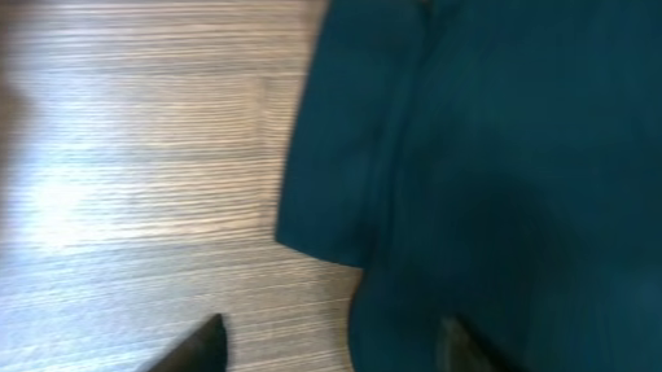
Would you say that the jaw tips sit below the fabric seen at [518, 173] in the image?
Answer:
Yes.
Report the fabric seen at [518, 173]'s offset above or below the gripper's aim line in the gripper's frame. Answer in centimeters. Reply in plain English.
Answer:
The gripper should go 4.7cm down.
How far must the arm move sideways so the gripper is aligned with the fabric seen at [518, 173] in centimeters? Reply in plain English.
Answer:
Maybe 12.3cm to the right.
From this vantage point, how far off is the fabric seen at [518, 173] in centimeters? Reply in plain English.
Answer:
I'd estimate 28.8cm.
